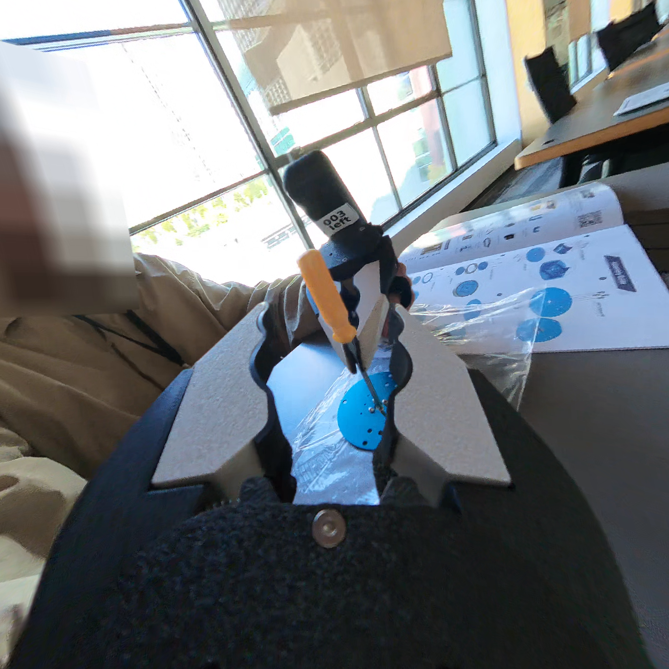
The photo places point <469, 196> at a depth of 10.3 ft.
The camera sees point <630, 178> at a depth of 1.3 ft.
The straight-line distance between point <422, 637> and point <469, 196> is 12.4 ft.
The vector from point <205, 158> to point <517, 121> has a length of 13.5 ft.
